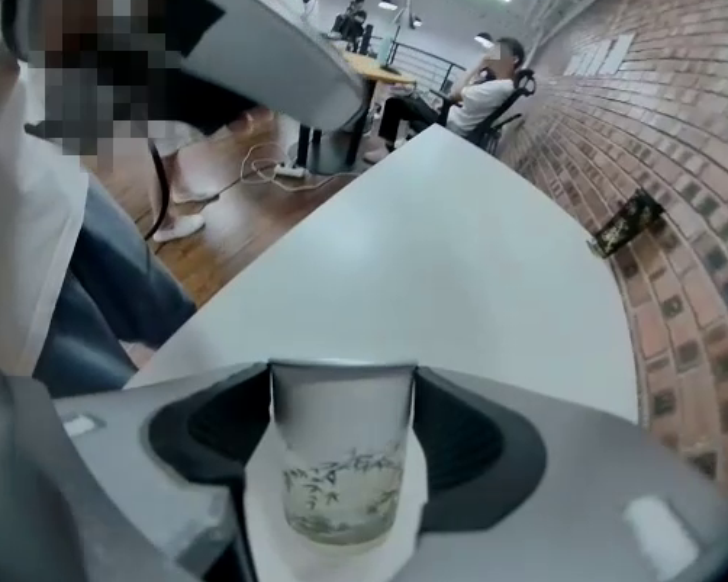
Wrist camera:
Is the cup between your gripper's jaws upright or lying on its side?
Upright
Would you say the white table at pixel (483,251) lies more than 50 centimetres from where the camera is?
no
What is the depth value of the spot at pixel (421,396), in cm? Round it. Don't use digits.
nine centimetres
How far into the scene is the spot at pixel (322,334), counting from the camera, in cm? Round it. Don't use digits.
seventeen centimetres
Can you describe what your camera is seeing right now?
A gripper holds a paper cup with a plant design over a white table beside a brick wall, with people and a wooden desk in the background.
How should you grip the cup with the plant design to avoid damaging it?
Hold it gently by its sides and keep it upright, since squeezing too hard could crush it.
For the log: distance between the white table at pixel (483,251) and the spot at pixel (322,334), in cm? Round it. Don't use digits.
twenty-three centimetres
